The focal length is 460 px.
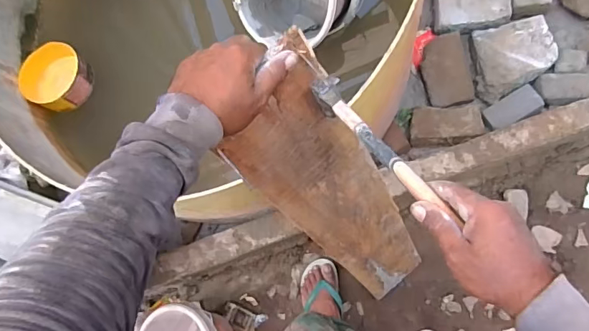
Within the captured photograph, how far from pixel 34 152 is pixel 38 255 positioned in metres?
0.839

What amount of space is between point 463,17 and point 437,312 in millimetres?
853

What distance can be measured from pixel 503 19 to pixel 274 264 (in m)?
0.972

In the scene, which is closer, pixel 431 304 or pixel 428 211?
pixel 428 211

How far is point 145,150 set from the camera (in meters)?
0.408

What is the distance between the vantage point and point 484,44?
1312mm

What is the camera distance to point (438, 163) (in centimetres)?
113.2

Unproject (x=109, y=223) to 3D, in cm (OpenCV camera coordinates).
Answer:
(-14.8, 4.6, 36.6)

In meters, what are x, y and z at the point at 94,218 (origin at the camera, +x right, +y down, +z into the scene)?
(-0.158, 0.042, 0.364)

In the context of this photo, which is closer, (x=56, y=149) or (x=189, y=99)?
(x=189, y=99)

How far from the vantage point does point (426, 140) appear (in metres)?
1.260

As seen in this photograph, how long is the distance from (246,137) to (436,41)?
922 mm

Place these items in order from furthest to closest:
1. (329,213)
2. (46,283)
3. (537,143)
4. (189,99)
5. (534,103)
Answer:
(534,103) > (537,143) > (329,213) > (189,99) > (46,283)

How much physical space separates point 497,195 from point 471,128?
26.6cm

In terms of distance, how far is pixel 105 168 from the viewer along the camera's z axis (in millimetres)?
396

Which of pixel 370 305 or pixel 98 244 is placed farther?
pixel 370 305

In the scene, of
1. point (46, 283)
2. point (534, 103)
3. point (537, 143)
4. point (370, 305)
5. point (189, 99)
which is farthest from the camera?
point (370, 305)

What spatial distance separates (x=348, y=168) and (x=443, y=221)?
298mm

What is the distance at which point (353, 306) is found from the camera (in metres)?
1.371

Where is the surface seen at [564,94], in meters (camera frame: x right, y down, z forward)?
(0.722, -0.189, 1.230)

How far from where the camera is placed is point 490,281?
0.412 metres

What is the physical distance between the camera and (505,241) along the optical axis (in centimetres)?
40.7

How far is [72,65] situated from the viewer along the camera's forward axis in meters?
1.303
